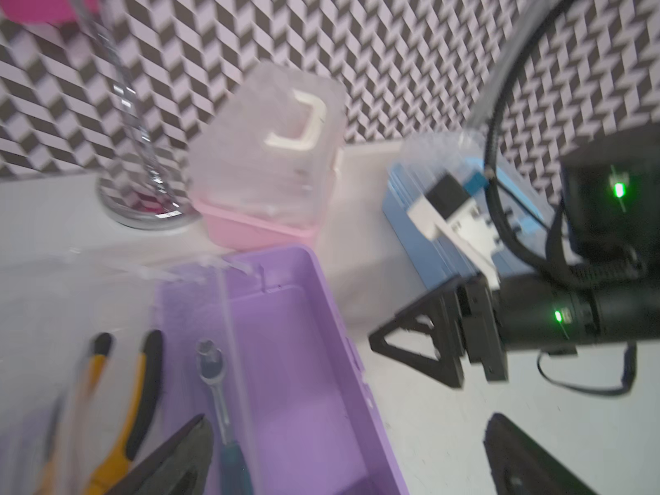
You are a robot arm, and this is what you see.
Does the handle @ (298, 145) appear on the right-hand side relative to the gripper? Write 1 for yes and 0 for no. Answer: 0
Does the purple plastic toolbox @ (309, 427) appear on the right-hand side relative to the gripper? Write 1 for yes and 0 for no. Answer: 0
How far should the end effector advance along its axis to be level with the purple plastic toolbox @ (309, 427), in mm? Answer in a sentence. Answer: The remaining forward travel before the fingers are even with the purple plastic toolbox @ (309, 427) is 117 mm.
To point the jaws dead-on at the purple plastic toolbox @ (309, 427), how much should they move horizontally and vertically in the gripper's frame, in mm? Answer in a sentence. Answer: Aligning the claw with the purple plastic toolbox @ (309, 427) in gripper coordinates takes 21 mm left and 182 mm down.
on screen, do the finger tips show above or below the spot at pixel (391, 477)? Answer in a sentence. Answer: In the photo, the finger tips are above the spot at pixel (391, 477).
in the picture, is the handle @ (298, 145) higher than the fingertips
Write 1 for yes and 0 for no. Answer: 1.
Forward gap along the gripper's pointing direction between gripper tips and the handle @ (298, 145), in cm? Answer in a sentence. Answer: Projected onto the approach axis, the distance from the fingertips to the handle @ (298, 145) comes to 27.9 cm.
